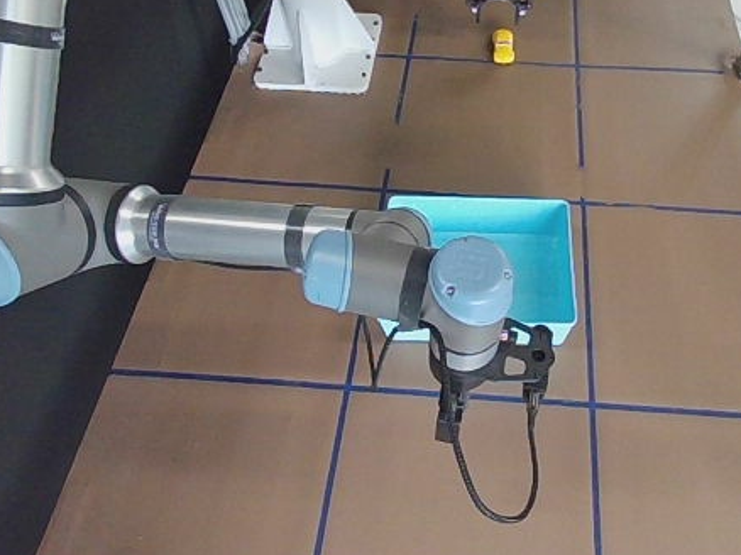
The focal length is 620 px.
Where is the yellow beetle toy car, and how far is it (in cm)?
(503, 38), 147.4 cm
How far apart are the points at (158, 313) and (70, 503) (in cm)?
30.9
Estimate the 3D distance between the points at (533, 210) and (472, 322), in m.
0.603
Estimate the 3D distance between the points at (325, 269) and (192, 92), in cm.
109.5
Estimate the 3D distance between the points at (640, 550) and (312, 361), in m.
0.580
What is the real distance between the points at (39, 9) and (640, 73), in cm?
119.7
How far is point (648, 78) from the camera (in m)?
1.449
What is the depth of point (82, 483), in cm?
94.0
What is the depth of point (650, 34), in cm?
152.7
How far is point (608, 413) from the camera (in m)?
1.001
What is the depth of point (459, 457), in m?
0.963
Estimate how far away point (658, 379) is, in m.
1.031
